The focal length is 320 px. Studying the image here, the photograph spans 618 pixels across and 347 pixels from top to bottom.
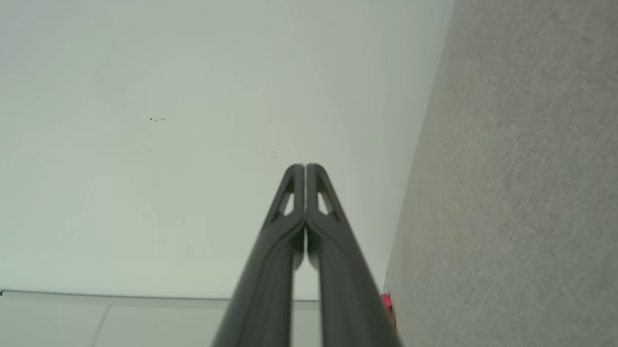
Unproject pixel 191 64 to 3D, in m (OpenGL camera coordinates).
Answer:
(-0.175, 0.163, -0.459)

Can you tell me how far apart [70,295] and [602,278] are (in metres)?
1.021

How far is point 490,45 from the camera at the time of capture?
0.235 meters

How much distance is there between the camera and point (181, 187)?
587 millimetres

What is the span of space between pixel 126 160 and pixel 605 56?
62.2cm

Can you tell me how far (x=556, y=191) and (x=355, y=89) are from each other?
35.1 centimetres

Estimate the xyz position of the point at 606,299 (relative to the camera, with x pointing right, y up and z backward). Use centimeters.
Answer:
(14.3, -6.1, -15.2)

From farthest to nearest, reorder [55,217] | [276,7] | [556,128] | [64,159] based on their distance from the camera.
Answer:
[55,217], [64,159], [276,7], [556,128]

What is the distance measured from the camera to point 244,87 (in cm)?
47.7

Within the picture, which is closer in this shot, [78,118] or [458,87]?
[458,87]

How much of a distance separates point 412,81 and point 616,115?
38.8 centimetres

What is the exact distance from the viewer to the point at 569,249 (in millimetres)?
172

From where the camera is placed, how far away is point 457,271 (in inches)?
11.53

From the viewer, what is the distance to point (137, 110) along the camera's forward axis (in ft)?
1.649

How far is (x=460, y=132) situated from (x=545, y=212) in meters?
0.114

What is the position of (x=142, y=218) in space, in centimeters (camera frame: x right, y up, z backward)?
(-33.7, -9.1, -63.6)

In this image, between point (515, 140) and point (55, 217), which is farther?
point (55, 217)

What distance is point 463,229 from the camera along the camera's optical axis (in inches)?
11.06

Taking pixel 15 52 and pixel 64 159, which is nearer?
pixel 15 52

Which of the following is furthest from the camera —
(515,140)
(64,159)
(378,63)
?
(64,159)

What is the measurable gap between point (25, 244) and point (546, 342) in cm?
92.3

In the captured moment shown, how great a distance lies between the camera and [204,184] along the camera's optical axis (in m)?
0.591

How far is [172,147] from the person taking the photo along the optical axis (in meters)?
0.539
